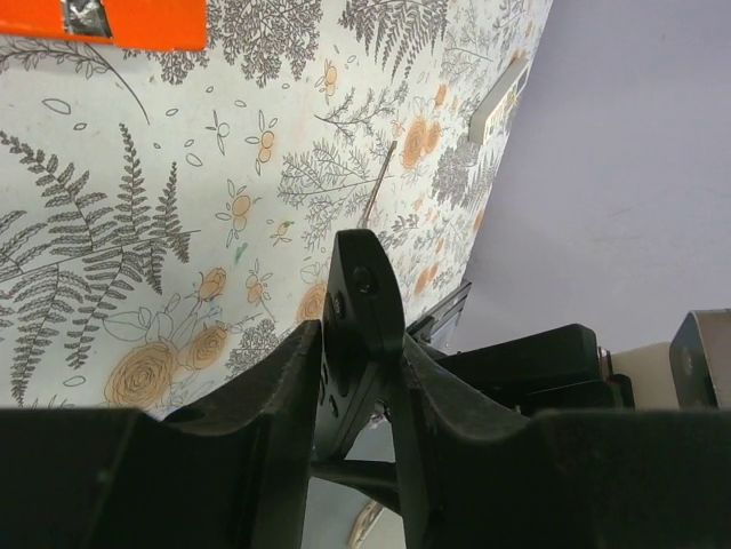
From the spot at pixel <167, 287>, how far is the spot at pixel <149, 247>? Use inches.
1.0 in
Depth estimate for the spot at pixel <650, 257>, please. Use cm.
68.9 cm
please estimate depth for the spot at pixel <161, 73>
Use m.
0.167 m
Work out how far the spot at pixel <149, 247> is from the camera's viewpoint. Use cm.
19.2 cm
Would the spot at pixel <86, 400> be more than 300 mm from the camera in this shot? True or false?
False
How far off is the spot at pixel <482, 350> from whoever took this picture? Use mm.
204 mm
